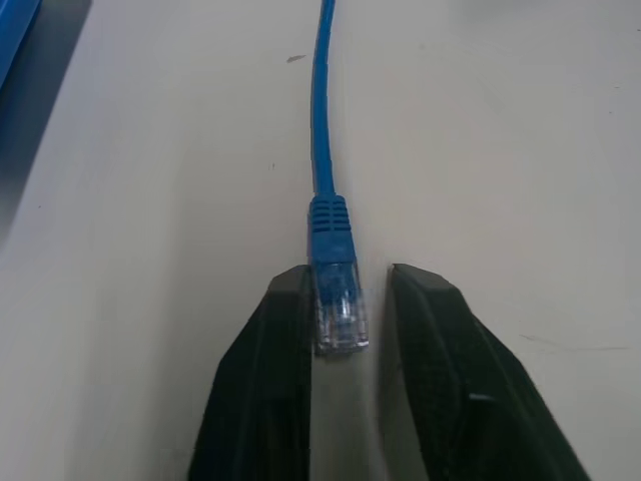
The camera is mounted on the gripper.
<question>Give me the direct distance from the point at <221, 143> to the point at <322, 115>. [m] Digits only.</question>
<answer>0.033</answer>
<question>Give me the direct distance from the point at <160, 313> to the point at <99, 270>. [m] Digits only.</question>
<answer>0.024</answer>
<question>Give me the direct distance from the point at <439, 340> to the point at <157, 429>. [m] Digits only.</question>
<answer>0.068</answer>
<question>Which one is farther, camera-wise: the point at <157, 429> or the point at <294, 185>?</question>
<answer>point at <294, 185></answer>
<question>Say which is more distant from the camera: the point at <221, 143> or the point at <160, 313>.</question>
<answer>point at <221, 143></answer>
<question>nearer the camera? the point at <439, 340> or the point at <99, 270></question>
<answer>point at <439, 340></answer>
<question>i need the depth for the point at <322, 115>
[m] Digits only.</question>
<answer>0.124</answer>
